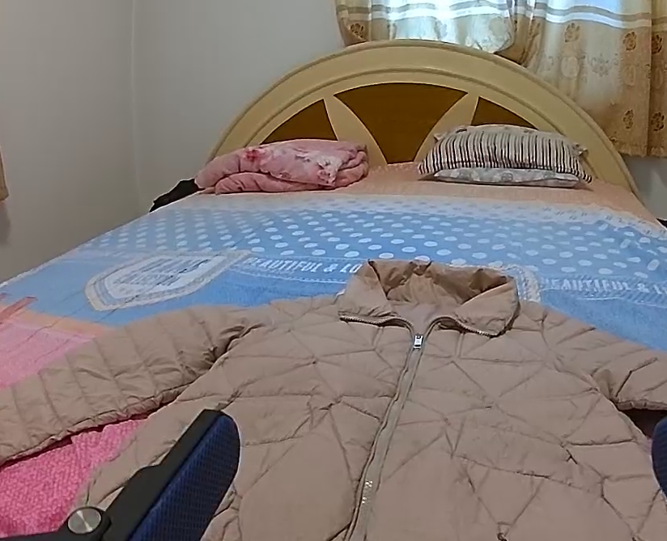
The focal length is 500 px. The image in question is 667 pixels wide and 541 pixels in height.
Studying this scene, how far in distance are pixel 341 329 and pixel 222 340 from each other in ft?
0.529

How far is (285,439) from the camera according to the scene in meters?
0.426

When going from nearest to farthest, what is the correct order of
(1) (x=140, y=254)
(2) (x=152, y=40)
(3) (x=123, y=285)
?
(3) (x=123, y=285) → (1) (x=140, y=254) → (2) (x=152, y=40)

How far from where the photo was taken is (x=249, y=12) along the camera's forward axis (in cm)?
210.4

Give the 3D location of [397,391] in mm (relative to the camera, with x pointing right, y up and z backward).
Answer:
(65, -127, -507)

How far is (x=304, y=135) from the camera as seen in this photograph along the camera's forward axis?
7.053 ft

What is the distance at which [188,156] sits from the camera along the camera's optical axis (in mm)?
2429

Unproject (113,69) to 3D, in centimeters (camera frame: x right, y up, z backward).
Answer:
(-117.9, 99.7, -224.0)

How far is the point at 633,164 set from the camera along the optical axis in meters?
1.774

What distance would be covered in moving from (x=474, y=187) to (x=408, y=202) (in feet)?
1.047

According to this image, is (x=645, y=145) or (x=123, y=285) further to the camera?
(x=645, y=145)

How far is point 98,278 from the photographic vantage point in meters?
1.012

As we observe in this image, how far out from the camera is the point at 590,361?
1.673ft

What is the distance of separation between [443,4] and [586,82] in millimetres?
676

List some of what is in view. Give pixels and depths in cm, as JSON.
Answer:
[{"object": "folded pink blanket", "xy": [285, 162], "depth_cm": 166.4}]

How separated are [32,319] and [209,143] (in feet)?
5.592

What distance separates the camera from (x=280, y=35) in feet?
6.875
